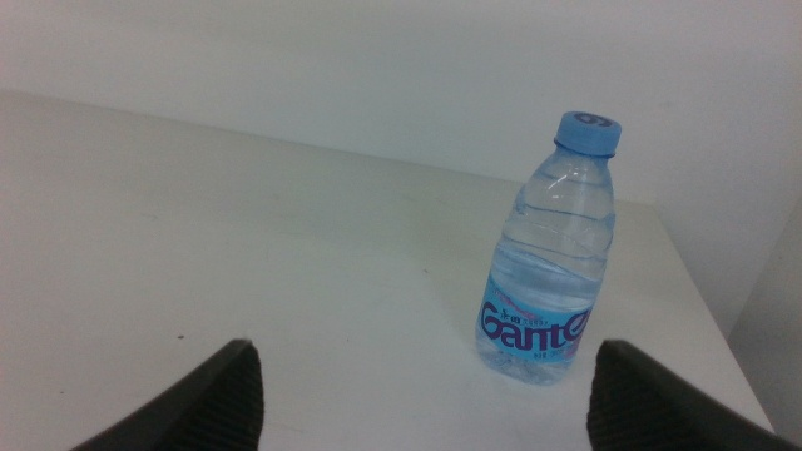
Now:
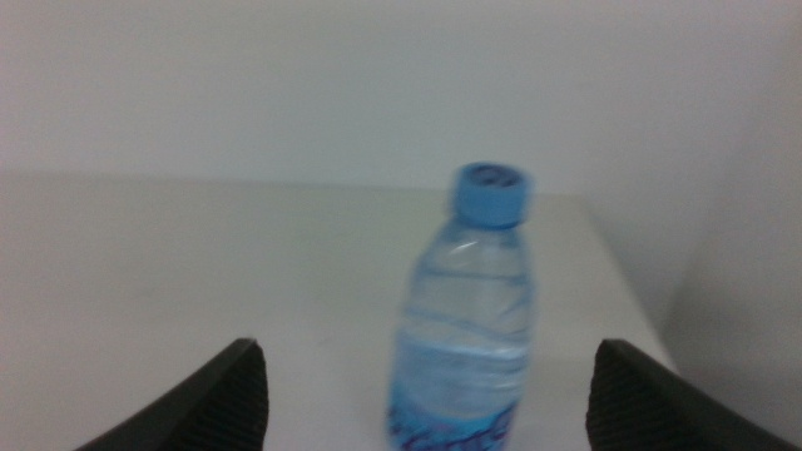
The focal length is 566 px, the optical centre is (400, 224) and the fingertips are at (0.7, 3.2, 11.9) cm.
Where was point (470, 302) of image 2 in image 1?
[563, 215]
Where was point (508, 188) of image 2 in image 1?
[604, 127]
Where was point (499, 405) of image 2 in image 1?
[575, 308]
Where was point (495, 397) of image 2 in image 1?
[572, 301]
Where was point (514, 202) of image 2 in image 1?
[609, 139]
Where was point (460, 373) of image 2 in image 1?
[547, 275]
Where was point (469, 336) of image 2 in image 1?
[559, 243]
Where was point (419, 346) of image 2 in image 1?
[516, 246]
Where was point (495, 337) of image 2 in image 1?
[580, 247]
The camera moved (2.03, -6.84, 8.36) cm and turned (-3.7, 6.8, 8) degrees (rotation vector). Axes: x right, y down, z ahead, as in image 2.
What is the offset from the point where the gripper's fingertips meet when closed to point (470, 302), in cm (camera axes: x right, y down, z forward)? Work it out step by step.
Same point in image 1: (563, 215)
Lens distortion: small
Corrected for the turn = (563, 215) rotated by (3.7, -6.8, -8) degrees = (488, 162)
Shift in y = 162 − 302 = -140 px
Pixels from centre = 162 − 224 = -62 px
Depth = (focal length × move down − pixels from centre × move ahead) ÷ shift = (566 × (-6.84) − (-62) × 8.36) ÷ (-140) = (-3871.44 − (-518.32)) ÷ (-140) = -3353.12 ÷ (-140) = 24.0 cm
Right of the camera = (x − centre x) × depth ÷ focal length = (470 − 400) × 24.0 ÷ 566 = 3.0 cm
Down from the camera = (y − centre y) × depth ÷ focal length = (302 − 224) × 24.0 ÷ 566 = 3.3 cm
From the fingertips = (right, down, depth) − fingertips = (3.0, 3.3, 24.0) − (0.7, 3.2, 11.9) = (2.3, 0.1, 12.1) cm
Between the fingers? no
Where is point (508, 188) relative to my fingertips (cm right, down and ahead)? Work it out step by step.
Same point in image 1: (604, 127)
Lens distortion: small
Corrected for the turn = (604, 127) rotated by (3.7, -6.8, -8) degrees = (516, 70)
Shift in y = 70 − 188 = -118 px
Pixels from centre = 70 − 224 = -154 px
Depth = (focal length × move down − pixels from centre × move ahead) ÷ shift = (566 × (-6.84) − (-154) × 8.36) ÷ (-118) = (-3871.44 − (-1287.44)) ÷ (-118) = -2584 ÷ (-118) = 21.9 cm
Right of the camera = (x − centre x) × depth ÷ focal length = (508 − 400) × 21.9 ÷ 566 = 4.2 cm
Down from the camera = (y − centre y) × depth ÷ focal length = (188 − 224) × 21.9 ÷ 566 = -1.4 cm
From the fingertips = (right, down, depth) − fingertips = (4.2, -1.4, 21.9) − (0.7, 3.2, 11.9) = (3.5, -4.6, 10.0) cm
Between the fingers? no
